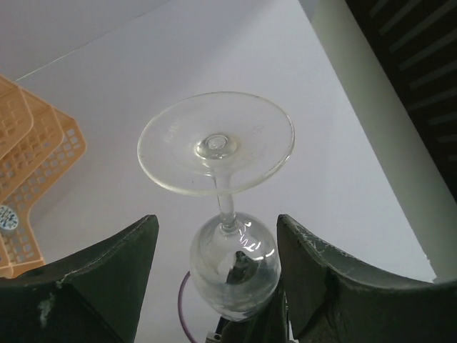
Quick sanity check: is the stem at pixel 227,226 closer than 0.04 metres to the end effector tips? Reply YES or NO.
YES
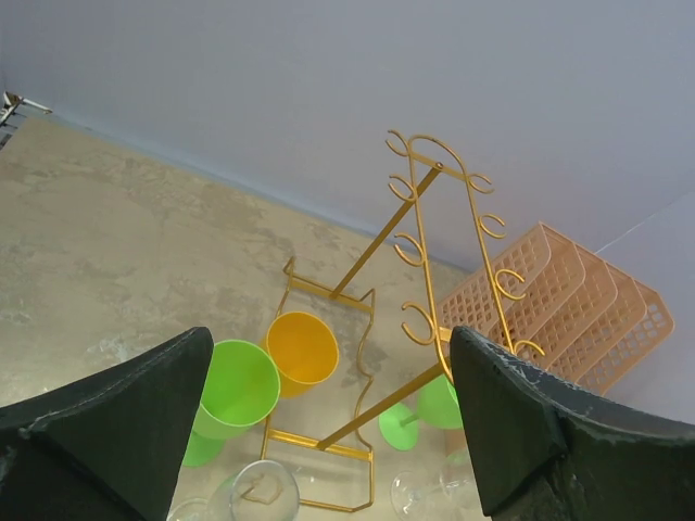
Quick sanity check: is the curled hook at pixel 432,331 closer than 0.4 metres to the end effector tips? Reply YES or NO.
YES
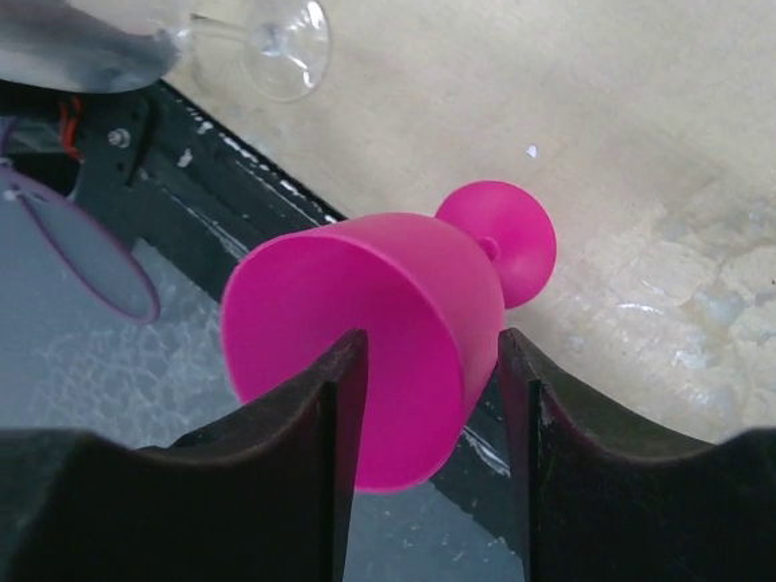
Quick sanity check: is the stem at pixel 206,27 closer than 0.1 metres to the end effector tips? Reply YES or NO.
NO
